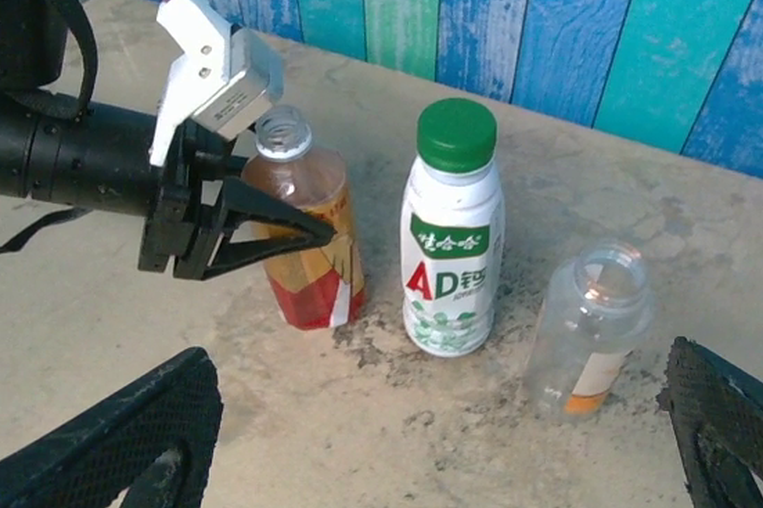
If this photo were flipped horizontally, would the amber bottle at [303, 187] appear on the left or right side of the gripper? right
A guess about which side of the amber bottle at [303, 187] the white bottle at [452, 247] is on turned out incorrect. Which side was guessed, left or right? left
